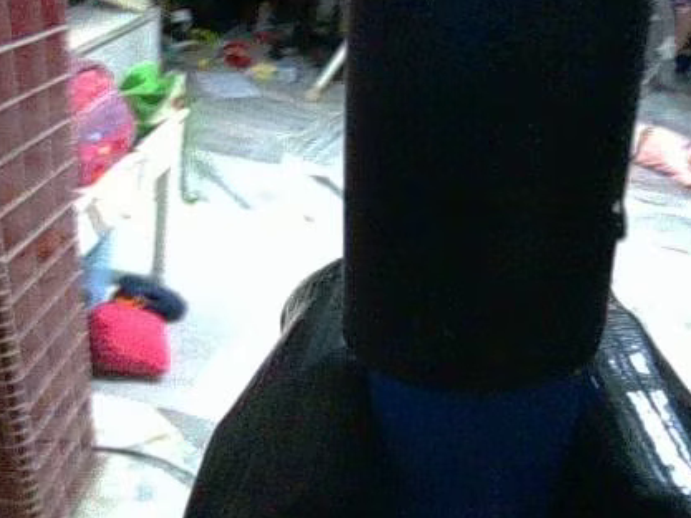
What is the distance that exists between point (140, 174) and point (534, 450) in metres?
1.085

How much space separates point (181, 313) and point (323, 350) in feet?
4.339

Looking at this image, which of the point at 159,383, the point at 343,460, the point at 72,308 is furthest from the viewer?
the point at 159,383

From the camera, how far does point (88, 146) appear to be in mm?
937

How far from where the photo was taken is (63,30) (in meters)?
0.696

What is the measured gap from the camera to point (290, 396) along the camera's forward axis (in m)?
0.061

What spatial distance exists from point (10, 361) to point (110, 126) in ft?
1.288

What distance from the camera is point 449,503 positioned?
0.207ft

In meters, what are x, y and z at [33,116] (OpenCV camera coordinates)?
(-0.304, -0.140, 0.675)

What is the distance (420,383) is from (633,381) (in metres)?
0.021

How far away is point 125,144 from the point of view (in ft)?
3.370

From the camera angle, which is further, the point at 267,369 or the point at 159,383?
the point at 159,383

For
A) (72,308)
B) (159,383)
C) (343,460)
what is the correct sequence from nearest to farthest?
(343,460)
(72,308)
(159,383)

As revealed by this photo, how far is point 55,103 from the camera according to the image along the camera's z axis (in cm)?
71.5

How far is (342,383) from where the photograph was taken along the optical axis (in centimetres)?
6.2

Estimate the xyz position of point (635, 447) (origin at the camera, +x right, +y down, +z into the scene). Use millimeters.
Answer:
(25, 17, 58)

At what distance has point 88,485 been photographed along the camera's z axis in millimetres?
1013

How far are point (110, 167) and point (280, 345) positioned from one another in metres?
0.988

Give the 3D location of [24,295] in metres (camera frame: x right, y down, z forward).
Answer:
(-0.335, 0.038, 0.724)

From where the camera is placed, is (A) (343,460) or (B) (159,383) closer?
(A) (343,460)

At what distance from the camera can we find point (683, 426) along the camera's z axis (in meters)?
0.059

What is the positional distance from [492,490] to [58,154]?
2.500 feet
